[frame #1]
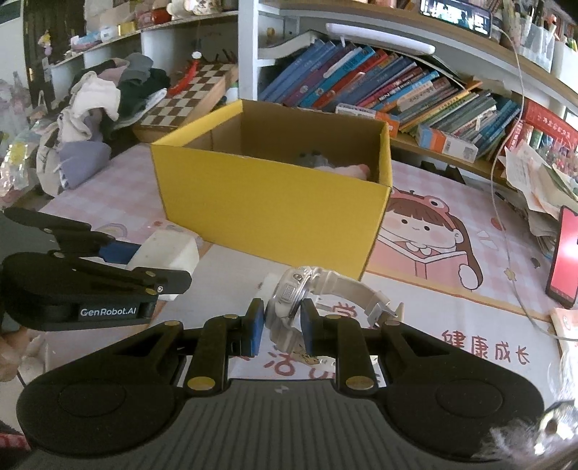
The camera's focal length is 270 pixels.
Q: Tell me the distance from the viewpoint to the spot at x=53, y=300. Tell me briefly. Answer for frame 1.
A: Approximately 0.083 meters.
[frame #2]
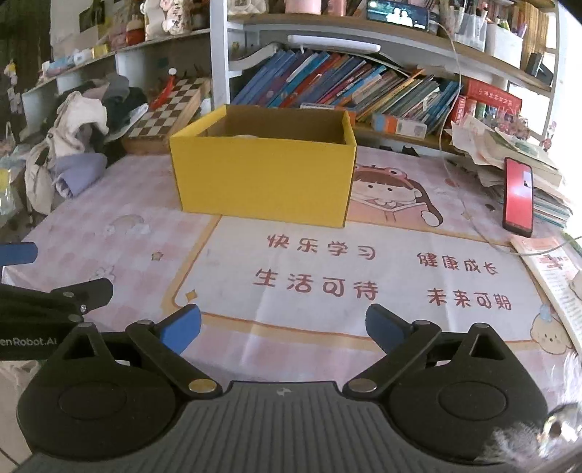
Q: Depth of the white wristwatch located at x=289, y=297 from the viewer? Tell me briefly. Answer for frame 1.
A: Somewhere near 0.137 meters.
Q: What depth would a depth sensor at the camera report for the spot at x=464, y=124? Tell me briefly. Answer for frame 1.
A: 0.469 meters.
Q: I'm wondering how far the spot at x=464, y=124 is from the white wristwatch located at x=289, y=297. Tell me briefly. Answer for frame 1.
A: They're about 0.610 meters apart.
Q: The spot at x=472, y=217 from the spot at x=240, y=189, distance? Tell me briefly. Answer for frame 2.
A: Estimated: 0.399 meters.
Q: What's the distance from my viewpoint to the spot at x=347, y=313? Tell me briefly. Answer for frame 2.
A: I'd estimate 0.255 meters.
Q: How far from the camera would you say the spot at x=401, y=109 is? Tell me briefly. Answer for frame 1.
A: About 0.523 meters.
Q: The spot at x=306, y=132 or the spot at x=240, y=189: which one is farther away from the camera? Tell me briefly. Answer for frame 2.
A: Looks like the spot at x=306, y=132.
